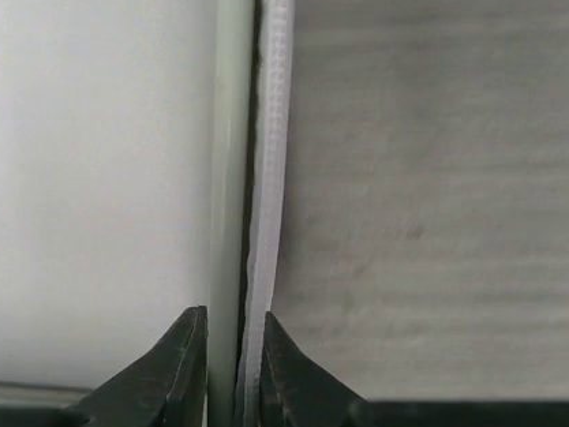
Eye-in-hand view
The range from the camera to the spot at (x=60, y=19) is 152 mm.
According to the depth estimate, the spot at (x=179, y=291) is 175 mm from the camera.
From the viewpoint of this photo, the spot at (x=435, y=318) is 185 mm away.
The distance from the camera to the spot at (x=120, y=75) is 156 mm.
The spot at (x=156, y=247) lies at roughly 170 mm from the camera.
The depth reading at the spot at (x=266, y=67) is 156 mm.
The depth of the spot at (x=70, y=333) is 178 mm.
